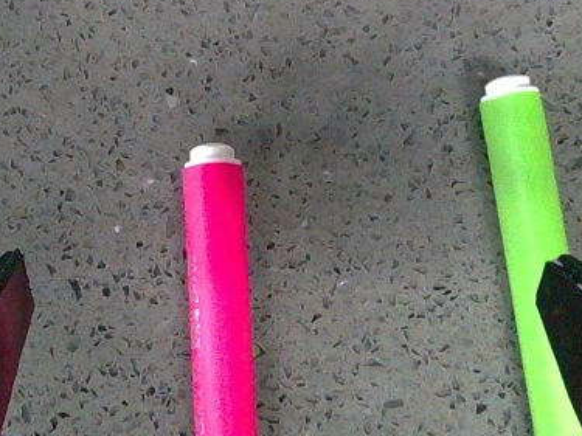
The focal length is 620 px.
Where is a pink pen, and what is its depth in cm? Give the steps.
Pixel: (211, 176)
Endpoints: (190, 323), (251, 320)
Apparent size = √((251 - 190)² + (323 - 320)²) = 61 px
True size ≈ 1.5 cm
Distance = focal length · true size / apparent size = 620 · 1.5 / 61 = 15.2 cm
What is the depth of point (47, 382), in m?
0.156
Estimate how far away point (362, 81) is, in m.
0.169
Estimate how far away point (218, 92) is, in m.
0.170
